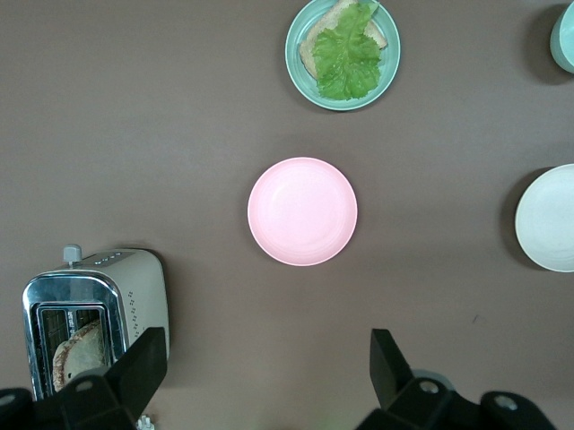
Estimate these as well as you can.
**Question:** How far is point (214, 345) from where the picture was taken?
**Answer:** I'd estimate 27.4 inches.

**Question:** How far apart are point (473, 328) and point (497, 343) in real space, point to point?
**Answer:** ~2.3 inches

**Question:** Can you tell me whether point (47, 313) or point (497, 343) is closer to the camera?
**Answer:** point (47, 313)

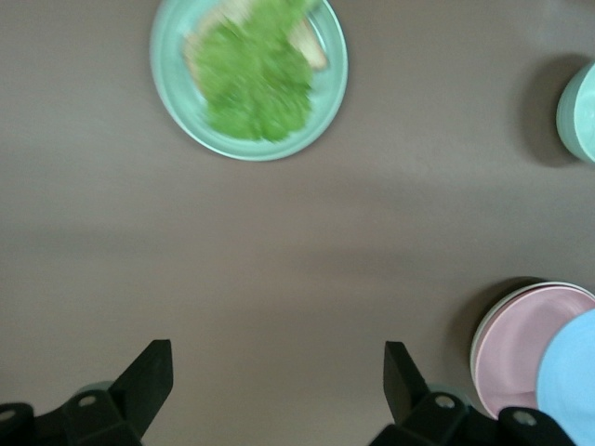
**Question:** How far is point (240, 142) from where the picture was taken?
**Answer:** I'd estimate 15.7 inches.

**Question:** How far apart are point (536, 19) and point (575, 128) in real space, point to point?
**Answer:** ~5.5 inches

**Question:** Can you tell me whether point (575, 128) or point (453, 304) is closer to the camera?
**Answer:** point (575, 128)

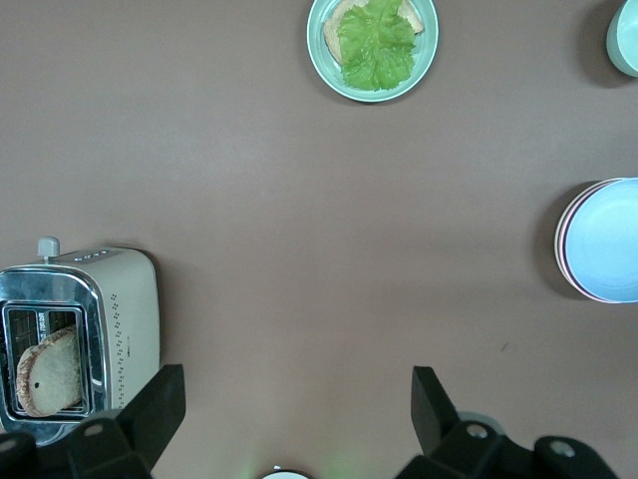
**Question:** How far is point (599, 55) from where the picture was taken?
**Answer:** I'd estimate 23.7 inches.

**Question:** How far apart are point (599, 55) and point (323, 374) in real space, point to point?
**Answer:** ~27.1 inches

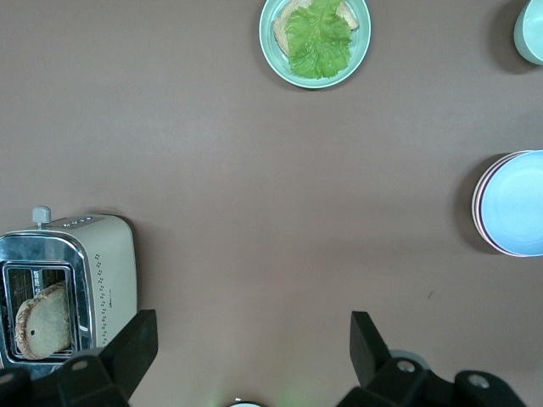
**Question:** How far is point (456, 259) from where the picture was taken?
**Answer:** I'd estimate 26.0 inches.

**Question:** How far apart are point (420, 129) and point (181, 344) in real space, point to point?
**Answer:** ~25.7 inches

